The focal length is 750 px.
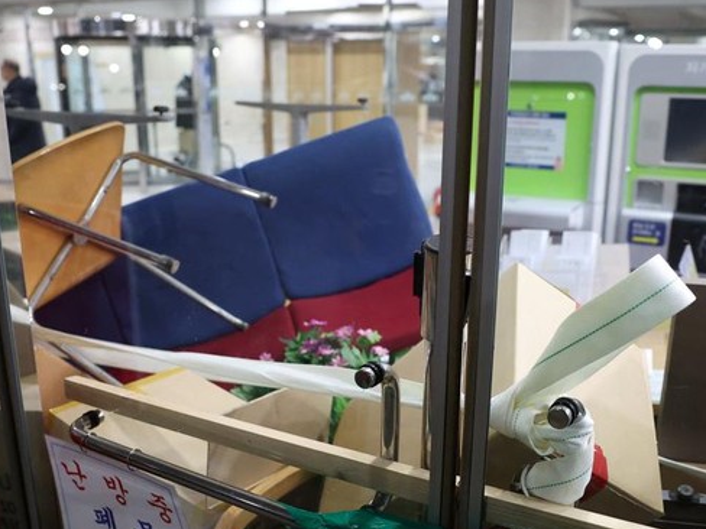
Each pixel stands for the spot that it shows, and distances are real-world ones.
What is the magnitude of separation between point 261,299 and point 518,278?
1.12 meters

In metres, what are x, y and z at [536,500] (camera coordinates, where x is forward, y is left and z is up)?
(0.81, -0.20, -0.26)

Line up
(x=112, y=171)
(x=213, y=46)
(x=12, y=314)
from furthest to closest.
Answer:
(x=213, y=46), (x=112, y=171), (x=12, y=314)

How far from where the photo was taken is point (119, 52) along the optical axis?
7.47 metres

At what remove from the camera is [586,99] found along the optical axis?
113 inches

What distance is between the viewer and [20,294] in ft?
4.04

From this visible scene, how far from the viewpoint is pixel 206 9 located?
6.89 metres

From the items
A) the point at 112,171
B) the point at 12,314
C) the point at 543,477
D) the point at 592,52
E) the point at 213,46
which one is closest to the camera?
the point at 543,477

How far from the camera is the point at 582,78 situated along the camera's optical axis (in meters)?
2.83

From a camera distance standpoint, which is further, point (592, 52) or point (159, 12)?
point (159, 12)

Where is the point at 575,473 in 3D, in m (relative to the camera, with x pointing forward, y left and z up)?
(0.78, -0.24, -0.22)

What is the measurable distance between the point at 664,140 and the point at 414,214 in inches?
48.6

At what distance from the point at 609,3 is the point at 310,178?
13.1 ft

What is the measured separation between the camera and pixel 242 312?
6.89ft

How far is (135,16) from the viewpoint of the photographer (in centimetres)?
714

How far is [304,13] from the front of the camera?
656 centimetres

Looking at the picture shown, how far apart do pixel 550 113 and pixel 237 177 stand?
1414mm

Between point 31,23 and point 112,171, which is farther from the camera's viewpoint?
point 31,23

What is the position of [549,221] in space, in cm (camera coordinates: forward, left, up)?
(285, -75, 16)

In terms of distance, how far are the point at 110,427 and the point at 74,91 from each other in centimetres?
732

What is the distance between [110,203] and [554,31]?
4067 mm

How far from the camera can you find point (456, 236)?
0.78 m

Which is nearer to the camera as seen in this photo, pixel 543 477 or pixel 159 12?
pixel 543 477
